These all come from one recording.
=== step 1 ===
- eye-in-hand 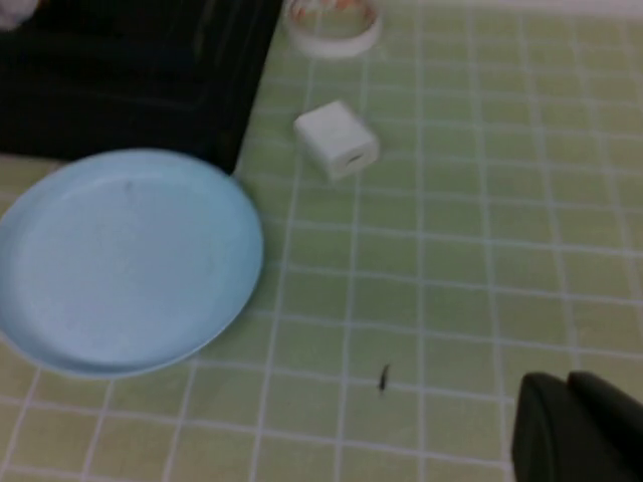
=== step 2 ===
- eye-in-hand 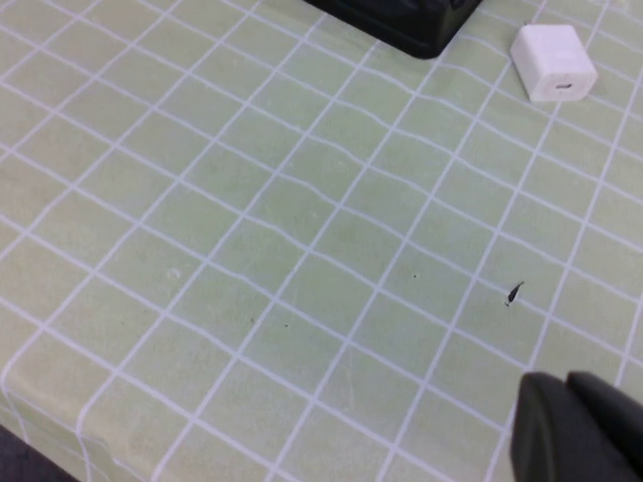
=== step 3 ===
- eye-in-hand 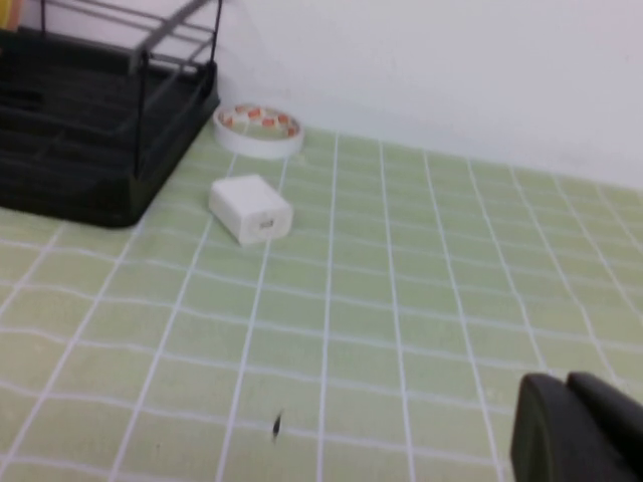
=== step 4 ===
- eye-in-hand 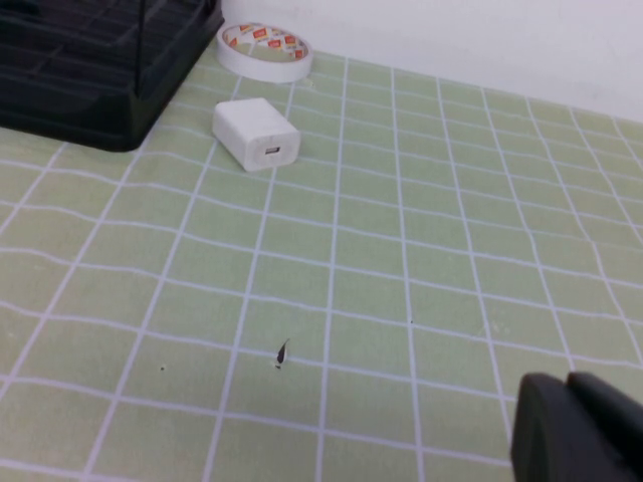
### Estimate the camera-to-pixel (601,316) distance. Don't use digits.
four hundred ten millimetres

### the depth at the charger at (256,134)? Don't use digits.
four hundred forty-seven millimetres

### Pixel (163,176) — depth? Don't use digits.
four hundred twenty-nine millimetres

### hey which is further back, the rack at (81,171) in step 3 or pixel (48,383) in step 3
the rack at (81,171) in step 3

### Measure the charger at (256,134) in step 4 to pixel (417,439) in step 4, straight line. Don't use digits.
two hundred forty-eight millimetres

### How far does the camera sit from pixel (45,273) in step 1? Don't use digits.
four hundred thirty-one millimetres

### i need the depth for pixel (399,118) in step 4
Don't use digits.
five hundred eighty millimetres

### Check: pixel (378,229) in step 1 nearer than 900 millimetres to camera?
yes

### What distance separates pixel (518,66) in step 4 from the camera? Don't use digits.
six hundred seventy millimetres

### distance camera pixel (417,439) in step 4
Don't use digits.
three hundred six millimetres

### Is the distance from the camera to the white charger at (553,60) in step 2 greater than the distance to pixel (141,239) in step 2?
yes

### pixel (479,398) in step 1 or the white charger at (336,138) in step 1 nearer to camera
pixel (479,398) in step 1

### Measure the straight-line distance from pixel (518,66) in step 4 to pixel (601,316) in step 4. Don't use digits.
three hundred fifty-nine millimetres

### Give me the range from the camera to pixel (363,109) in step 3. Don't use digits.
six hundred eighty-six millimetres

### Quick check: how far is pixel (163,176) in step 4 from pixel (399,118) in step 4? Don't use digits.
two hundred fifty millimetres

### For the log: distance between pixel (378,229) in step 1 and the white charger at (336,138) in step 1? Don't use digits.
eighty-three millimetres

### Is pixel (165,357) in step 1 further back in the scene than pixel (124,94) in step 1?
no

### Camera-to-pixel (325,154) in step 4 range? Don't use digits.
five hundred two millimetres

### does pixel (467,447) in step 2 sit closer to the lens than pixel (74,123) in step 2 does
yes

